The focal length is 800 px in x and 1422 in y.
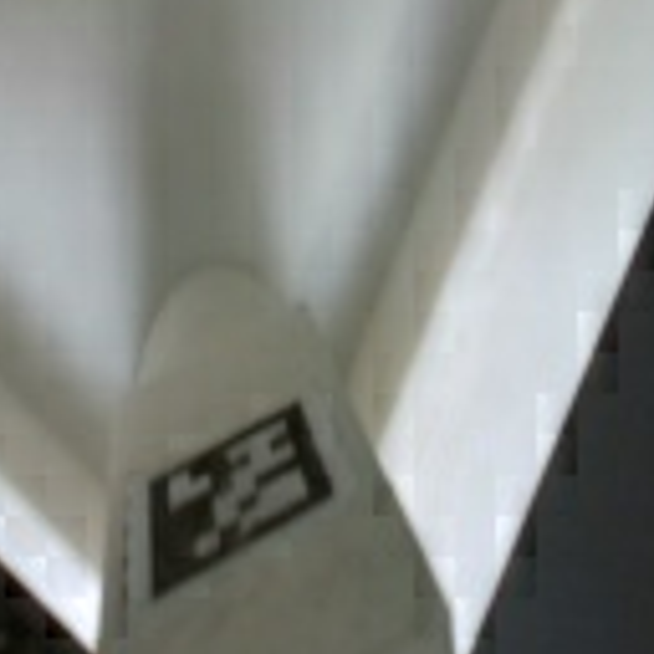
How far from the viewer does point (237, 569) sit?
76mm

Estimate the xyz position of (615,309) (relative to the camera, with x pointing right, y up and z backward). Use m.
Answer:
(0.061, 0.002, -0.173)

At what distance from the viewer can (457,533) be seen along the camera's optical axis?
0.14 meters

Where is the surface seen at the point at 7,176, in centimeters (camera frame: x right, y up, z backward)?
(-5.7, 1.5, -14.2)

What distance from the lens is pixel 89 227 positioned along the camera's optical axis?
146mm

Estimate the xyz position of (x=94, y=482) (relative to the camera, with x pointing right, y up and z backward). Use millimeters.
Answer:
(-43, -16, -150)

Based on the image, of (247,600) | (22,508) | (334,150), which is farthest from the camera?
(334,150)

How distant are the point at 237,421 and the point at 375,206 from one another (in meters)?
0.06

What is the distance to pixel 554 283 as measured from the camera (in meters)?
0.14

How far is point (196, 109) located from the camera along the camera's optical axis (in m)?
0.15

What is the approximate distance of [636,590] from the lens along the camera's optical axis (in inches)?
7.18

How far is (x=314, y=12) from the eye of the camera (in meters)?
0.15

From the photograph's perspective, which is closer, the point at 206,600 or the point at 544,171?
the point at 206,600

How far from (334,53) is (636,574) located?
9.4 cm

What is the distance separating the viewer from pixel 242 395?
10.5 centimetres

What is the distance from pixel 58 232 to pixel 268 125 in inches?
1.57

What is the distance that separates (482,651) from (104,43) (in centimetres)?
10.5

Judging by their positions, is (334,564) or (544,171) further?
(544,171)

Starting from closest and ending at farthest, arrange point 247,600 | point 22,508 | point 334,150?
point 247,600
point 22,508
point 334,150

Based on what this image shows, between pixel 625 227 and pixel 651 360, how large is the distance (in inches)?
1.61

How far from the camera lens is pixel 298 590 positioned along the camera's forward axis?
0.234 ft

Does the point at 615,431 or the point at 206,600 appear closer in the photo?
the point at 206,600

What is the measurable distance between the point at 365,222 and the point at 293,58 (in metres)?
0.02
